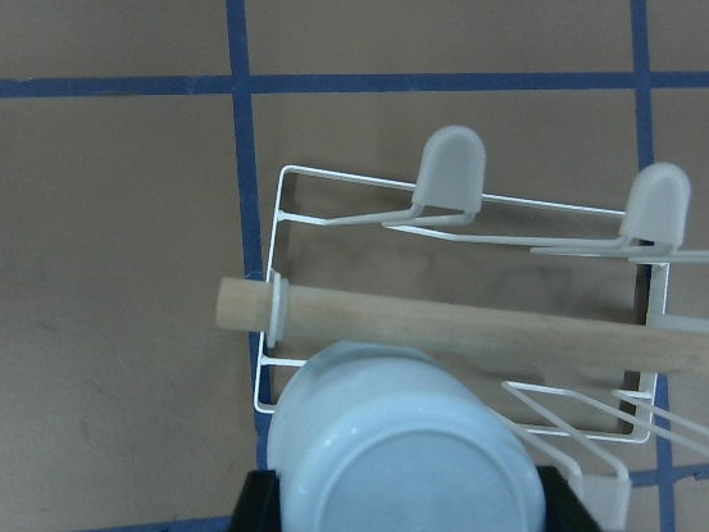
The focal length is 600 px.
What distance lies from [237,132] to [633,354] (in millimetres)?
235

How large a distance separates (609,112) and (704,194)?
0.257ft

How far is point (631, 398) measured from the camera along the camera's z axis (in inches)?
13.87

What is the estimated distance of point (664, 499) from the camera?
0.36m

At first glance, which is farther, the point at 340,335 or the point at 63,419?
the point at 63,419

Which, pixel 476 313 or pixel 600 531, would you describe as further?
pixel 476 313

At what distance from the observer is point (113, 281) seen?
319 mm

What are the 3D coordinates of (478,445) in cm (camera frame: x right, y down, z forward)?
(2.8, 4.0, 13.3)

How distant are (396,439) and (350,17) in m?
0.27

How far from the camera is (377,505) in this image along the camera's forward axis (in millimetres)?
132

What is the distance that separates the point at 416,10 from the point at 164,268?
201 millimetres

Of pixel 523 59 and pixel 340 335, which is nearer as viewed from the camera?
pixel 340 335

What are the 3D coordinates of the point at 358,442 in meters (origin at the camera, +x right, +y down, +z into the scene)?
(0.001, 0.039, 0.131)

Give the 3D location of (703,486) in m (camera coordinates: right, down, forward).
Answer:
(0.215, 0.136, 0.362)

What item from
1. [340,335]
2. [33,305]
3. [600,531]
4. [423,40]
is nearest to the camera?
[600,531]

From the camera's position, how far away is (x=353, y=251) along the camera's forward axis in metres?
0.33

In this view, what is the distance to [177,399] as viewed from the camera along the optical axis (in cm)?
32.2

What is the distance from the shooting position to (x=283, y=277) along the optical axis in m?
0.33

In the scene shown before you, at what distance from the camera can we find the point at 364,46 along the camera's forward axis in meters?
0.34

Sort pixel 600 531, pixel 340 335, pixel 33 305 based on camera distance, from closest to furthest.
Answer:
pixel 600 531 → pixel 340 335 → pixel 33 305

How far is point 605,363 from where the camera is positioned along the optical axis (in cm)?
17.0

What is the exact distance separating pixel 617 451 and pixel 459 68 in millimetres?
245

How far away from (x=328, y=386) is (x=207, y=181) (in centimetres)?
19.7
